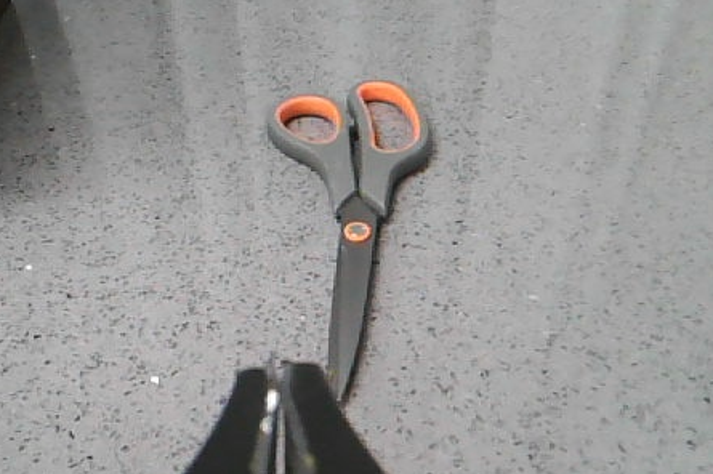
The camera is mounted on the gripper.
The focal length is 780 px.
Prompt: Measure the sideways offset of the scissors at column 359, row 170 from the jaws. Give it in metres. Use signs: + is left.
Response: -0.040

Prompt: How far to go forward till I'm level with the scissors at column 359, row 170 in metres?
Response: 0.241

